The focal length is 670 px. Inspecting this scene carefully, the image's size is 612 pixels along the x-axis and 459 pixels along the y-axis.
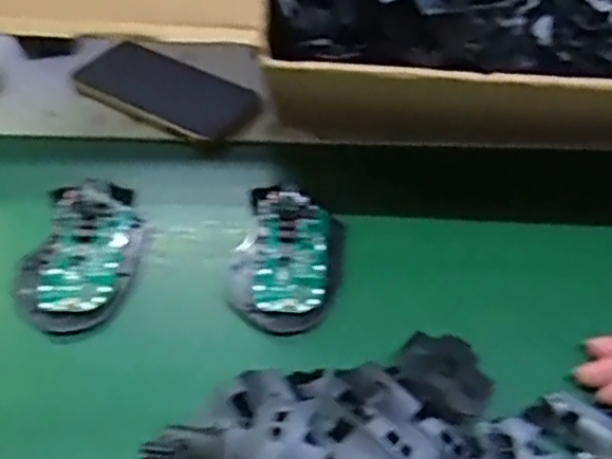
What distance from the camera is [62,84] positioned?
56.0 cm

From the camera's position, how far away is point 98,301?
0.42 metres

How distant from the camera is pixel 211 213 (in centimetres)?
47.4

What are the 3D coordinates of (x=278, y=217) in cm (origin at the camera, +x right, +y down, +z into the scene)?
(-1.9, -0.8, 46.0)

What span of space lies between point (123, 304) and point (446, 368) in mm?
201

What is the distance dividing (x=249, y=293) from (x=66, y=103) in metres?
0.25

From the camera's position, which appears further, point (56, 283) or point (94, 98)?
point (94, 98)

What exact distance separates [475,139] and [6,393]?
14.14 inches

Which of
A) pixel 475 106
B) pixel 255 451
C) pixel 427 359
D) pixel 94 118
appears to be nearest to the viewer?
pixel 255 451

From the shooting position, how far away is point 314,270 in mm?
436

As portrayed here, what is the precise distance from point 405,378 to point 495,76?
17.1cm

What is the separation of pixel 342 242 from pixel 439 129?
11.4cm

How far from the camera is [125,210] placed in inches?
18.41

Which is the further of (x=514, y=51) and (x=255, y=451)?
(x=514, y=51)

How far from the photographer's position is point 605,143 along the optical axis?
508 millimetres

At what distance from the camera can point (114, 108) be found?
0.55m

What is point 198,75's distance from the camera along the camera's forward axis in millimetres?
571

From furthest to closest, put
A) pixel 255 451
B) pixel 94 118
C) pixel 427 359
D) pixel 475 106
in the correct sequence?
pixel 94 118 → pixel 475 106 → pixel 427 359 → pixel 255 451

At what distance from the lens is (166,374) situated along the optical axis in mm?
407

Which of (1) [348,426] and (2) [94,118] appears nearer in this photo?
(1) [348,426]

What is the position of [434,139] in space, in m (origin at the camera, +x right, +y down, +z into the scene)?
(0.100, -0.070, 0.518)

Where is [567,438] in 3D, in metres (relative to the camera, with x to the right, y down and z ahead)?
(0.142, 0.114, 0.364)

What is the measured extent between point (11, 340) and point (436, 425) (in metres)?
0.25
